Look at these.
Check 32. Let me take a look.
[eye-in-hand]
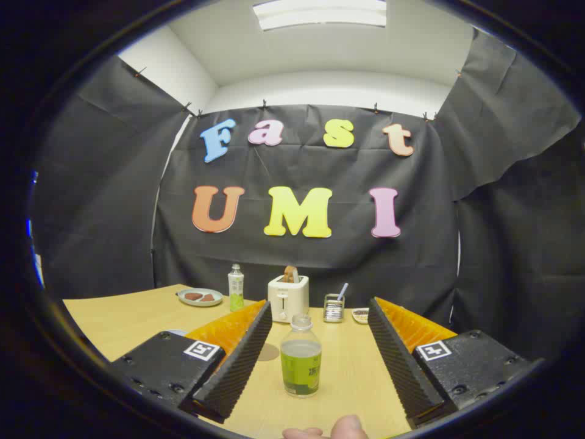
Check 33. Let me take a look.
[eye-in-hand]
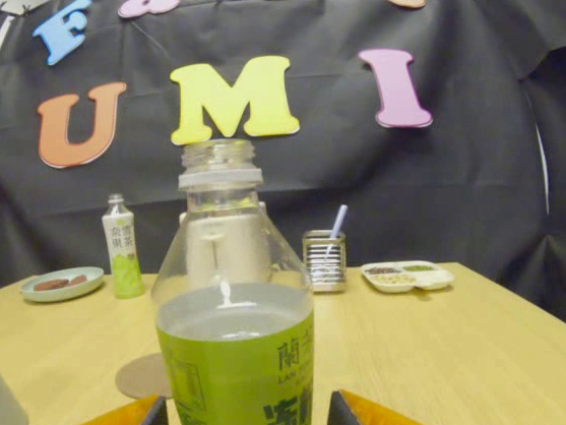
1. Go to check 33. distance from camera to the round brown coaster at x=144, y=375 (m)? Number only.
0.268
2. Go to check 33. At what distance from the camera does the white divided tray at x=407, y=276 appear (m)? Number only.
0.513
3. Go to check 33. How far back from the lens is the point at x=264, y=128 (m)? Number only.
0.805
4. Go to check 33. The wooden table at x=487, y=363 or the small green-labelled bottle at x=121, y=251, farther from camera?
small green-labelled bottle
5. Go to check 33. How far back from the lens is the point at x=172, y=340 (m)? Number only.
0.101
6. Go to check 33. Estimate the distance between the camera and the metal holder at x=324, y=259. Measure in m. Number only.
0.549
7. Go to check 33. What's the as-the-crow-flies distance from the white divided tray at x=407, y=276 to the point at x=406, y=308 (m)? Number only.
0.096
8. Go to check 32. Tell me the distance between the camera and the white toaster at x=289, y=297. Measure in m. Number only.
0.604
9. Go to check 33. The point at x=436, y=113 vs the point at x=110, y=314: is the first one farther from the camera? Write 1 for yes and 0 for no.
1
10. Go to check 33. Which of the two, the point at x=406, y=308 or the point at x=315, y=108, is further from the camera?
point at x=315, y=108
